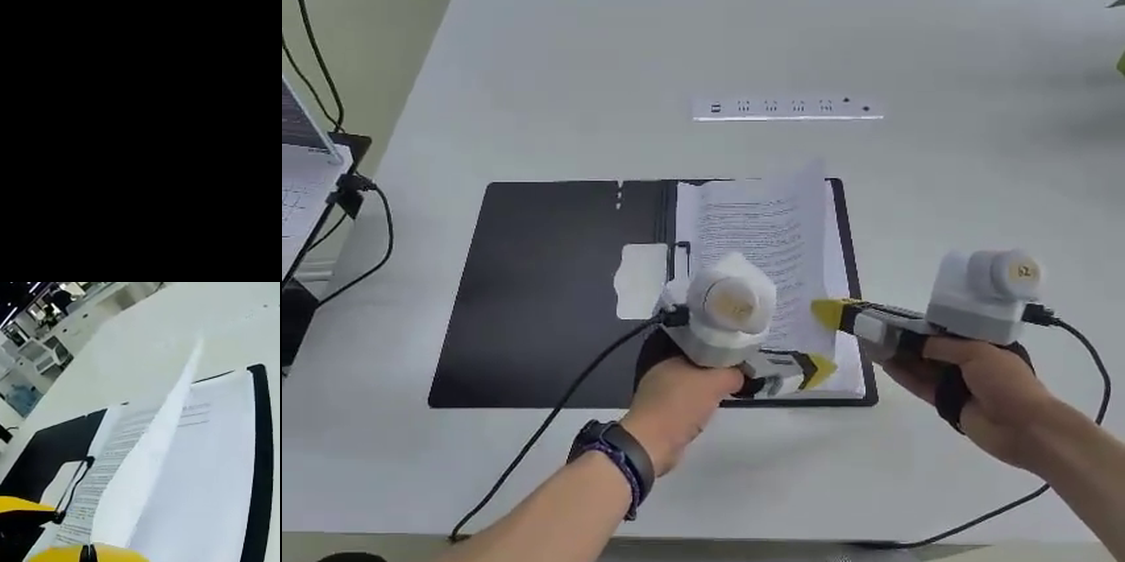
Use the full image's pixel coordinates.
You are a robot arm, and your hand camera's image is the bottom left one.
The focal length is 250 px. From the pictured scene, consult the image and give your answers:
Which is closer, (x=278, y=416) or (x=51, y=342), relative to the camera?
(x=278, y=416)

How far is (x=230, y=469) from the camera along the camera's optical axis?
18.8 centimetres

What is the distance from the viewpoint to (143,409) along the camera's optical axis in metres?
0.32

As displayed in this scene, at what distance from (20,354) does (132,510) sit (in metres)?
3.65

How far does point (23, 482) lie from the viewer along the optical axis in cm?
39.7

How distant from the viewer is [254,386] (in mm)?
246

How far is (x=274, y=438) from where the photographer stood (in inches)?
7.52

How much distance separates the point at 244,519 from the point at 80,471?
8.39 inches

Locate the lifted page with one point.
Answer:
[150, 456]

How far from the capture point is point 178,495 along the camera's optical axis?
197 mm

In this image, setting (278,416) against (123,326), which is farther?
(123,326)

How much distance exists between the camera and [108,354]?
2.164 ft

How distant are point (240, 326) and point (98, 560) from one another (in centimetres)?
38.0

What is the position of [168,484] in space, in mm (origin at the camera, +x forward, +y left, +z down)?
(213, -26, 54)

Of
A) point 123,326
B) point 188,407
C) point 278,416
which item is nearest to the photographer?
point 278,416

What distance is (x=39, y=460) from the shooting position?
42.3 centimetres

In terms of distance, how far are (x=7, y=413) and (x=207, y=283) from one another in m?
1.88

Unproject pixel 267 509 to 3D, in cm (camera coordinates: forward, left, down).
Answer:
(15.2, -9.3, 5.8)
